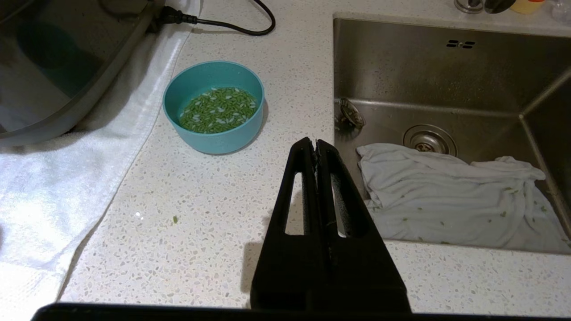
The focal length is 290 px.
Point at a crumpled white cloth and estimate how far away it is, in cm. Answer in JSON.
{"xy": [450, 196], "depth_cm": 55.7}
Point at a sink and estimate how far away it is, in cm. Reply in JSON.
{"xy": [446, 80], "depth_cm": 59.0}
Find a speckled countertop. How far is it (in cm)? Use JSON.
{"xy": [201, 231], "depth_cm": 30.3}
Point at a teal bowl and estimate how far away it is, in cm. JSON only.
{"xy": [214, 107], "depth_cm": 36.1}
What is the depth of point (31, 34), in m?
0.231
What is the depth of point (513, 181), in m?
0.567
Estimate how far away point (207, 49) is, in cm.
43.2
